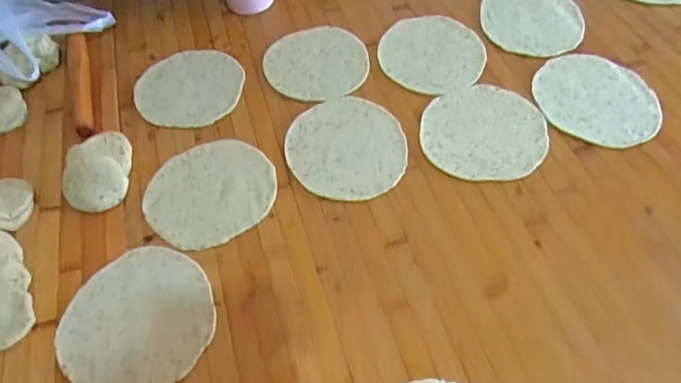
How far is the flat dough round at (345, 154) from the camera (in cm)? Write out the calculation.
Opposite edges: (283, 148), (408, 148)
True size ≈ 13.4 cm
Size in pixels = 408 - 283 = 125 px
Focal length ≈ 500 px
Distance from the camera = focal length · true size / size in pixels = 500 · 13.4 / 125 = 53.6 cm
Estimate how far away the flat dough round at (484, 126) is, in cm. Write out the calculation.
Opposite edges: (418, 135), (549, 135)
True size ≈ 14.0 cm
Size in pixels = 549 - 418 = 131 px
Distance from the camera = focal length · true size / size in pixels = 500 · 14.0 / 131 = 53.4 cm
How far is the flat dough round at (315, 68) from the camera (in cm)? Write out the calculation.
Opposite edges: (262, 63), (369, 63)
True size ≈ 13.2 cm
Size in pixels = 369 - 262 = 107 px
Distance from the camera = focal length · true size / size in pixels = 500 · 13.2 / 107 = 61.7 cm
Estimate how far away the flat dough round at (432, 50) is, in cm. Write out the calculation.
Opposite edges: (377, 55), (486, 55)
True size ≈ 13.3 cm
Size in pixels = 486 - 377 = 109 px
Distance from the camera = focal length · true size / size in pixels = 500 · 13.3 / 109 = 61.0 cm
